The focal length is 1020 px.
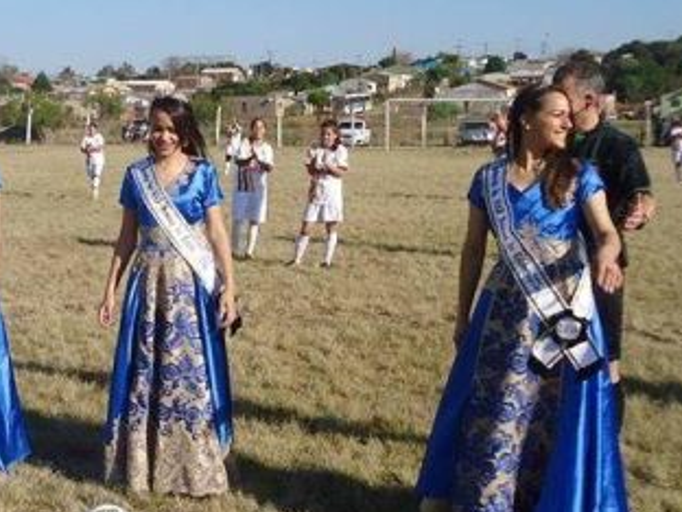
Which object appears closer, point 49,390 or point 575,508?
point 575,508

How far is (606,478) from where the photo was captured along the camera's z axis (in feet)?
14.6

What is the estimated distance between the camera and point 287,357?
8.06 m

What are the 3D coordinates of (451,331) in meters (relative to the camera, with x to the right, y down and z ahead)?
(0.93, 0.64, 9.16)

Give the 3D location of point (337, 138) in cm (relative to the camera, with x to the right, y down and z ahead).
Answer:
(-5, -139, 1223)

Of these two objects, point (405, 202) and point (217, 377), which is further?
point (405, 202)

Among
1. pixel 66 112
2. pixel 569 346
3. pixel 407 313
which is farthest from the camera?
pixel 66 112

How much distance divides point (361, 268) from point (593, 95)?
25.0ft

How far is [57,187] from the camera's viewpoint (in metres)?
23.5

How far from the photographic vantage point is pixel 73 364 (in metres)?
7.63

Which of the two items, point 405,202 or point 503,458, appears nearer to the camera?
point 503,458

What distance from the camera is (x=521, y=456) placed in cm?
443

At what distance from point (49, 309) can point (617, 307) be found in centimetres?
606

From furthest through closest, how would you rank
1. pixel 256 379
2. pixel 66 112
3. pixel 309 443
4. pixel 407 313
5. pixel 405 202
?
pixel 66 112, pixel 405 202, pixel 407 313, pixel 256 379, pixel 309 443

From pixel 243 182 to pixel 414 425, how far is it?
6.53 meters

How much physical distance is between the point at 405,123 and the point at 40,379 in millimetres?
46517

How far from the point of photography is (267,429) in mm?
6275

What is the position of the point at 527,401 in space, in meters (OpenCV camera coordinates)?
(0.74, 0.58, 4.35)

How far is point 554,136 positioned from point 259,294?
6602mm

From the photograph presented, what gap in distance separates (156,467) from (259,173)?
7.69 meters

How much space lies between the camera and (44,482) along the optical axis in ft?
17.1

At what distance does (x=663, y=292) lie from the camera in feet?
37.4

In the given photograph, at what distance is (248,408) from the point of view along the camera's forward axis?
6713 mm
